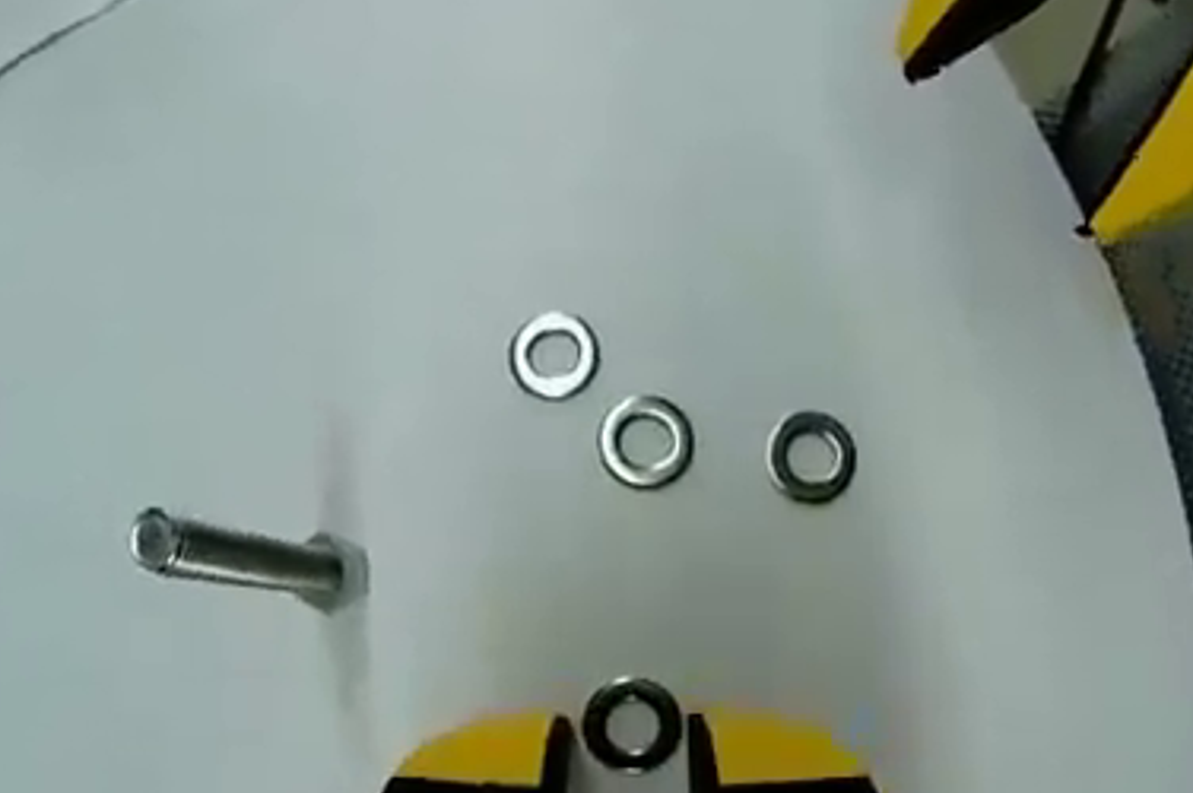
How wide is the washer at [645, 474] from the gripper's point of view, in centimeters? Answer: Maybe 1.9cm.
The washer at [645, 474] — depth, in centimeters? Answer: Estimated at 13.6cm.
